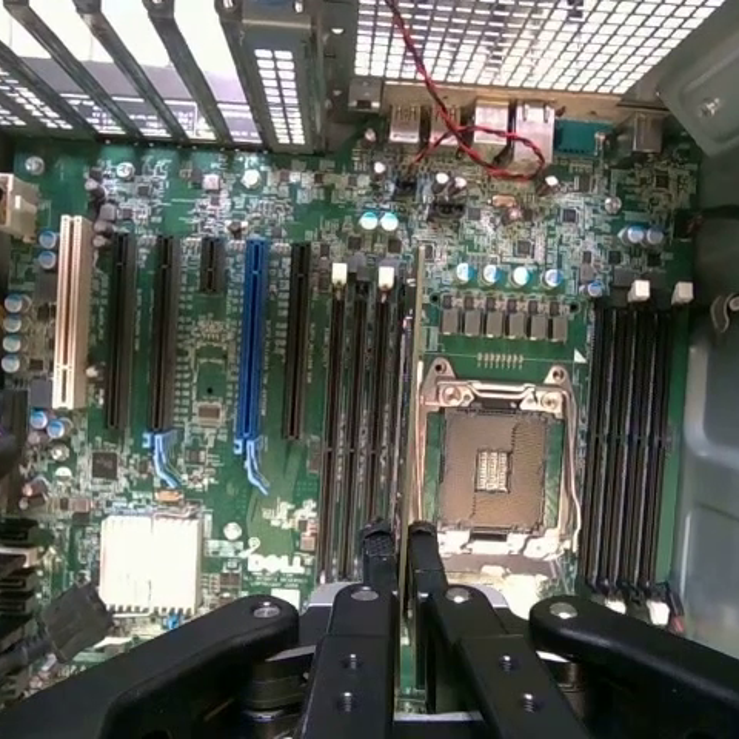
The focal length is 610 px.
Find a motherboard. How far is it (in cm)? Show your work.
Location: (270, 354)
Edges: (24, 405), (684, 380)
Apparent span = √((684 - 24)² + (405 - 380)²) = 660 px
Actual span ≈ 31.0 cm
Depth = focal length · actual span / apparent span = 610 · 31.0 / 660 = 28.7 cm
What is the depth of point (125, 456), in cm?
28.4
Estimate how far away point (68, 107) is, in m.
0.243
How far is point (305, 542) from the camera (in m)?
0.286
